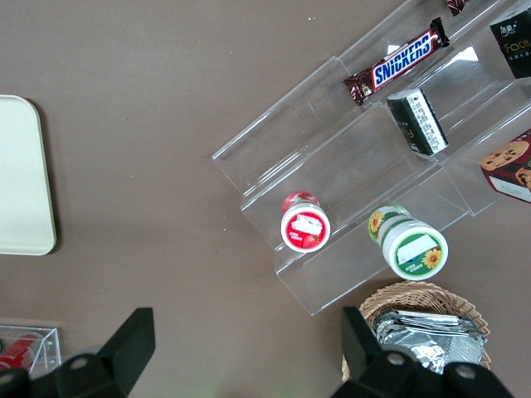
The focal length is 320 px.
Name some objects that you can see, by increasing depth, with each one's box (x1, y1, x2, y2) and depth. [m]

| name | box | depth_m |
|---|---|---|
| white green round container | [368, 205, 449, 280] | 0.292 |
| red cookie box | [480, 129, 531, 203] | 0.312 |
| chocolate candy bar | [387, 89, 448, 156] | 0.348 |
| white red round container | [280, 192, 330, 253] | 0.352 |
| chocolate candy bar | [343, 18, 449, 105] | 0.430 |
| silver foil package | [374, 310, 486, 374] | 0.480 |
| clear plastic bin | [213, 57, 362, 196] | 0.485 |
| clear acrylic display stand | [212, 0, 531, 314] | 0.496 |
| clear plastic bin | [241, 105, 430, 248] | 0.498 |
| wicker basket | [342, 281, 491, 382] | 0.530 |
| white plastic tray | [0, 95, 56, 255] | 0.545 |
| red soda can | [0, 332, 43, 370] | 0.576 |
| clear acrylic display stand | [0, 325, 61, 379] | 0.606 |

